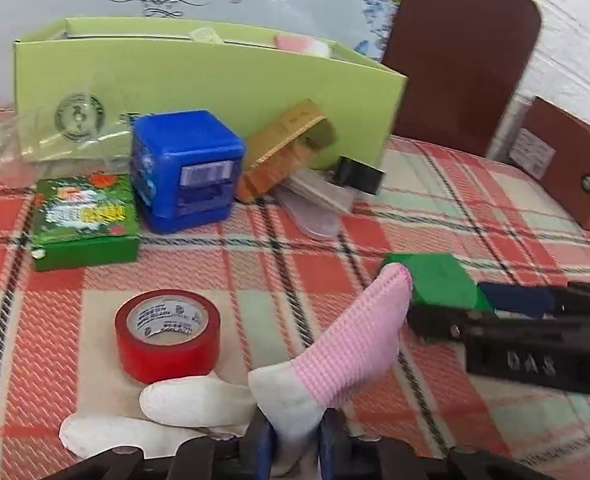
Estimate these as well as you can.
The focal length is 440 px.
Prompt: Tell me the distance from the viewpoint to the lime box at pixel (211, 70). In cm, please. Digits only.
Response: 27.5

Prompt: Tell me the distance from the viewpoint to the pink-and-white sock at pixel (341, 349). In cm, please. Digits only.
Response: 13.6

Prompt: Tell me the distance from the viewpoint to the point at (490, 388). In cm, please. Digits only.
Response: 22.8

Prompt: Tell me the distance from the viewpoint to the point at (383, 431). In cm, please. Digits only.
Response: 18.5

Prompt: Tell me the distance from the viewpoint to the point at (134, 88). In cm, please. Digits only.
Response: 26.7

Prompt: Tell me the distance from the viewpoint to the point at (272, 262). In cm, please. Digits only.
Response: 26.3

